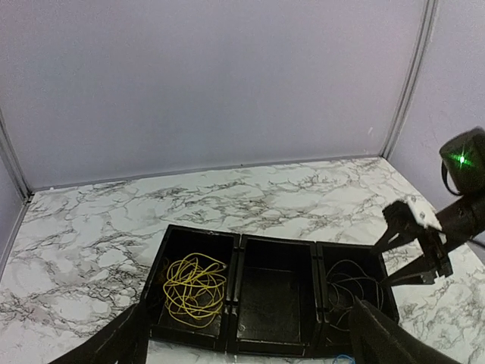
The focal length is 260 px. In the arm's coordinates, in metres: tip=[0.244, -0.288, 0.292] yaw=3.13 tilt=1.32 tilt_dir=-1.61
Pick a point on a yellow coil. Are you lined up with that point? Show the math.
Yellow coil: at (195, 284)
Where the gripper would land, going straight down: below the image
Error right in the image ≈ -0.060 m
Error up in the image ≈ 0.154 m
Image right, in the arm's axes = (cos(yaw), sin(yaw)) = (cos(3.13), sin(3.13)) = (-1.000, 0.012)
Image up, in the arm's axes = (-sin(yaw), cos(yaw)) = (-0.012, -1.000)
Move = error right × image right + error up × image up = -0.060 × (-1.000, 0.012) + 0.154 × (-0.012, -1.000) = (0.058, -0.155) m
Goal = tip + move = (0.244, -0.288) + (0.058, -0.155) = (0.302, -0.443) m
Length of the move = √(0.058² + (-0.155)²) = 0.165 m
Lined up (within 0.02 m)? 0.165 ≥ 0.02, so no
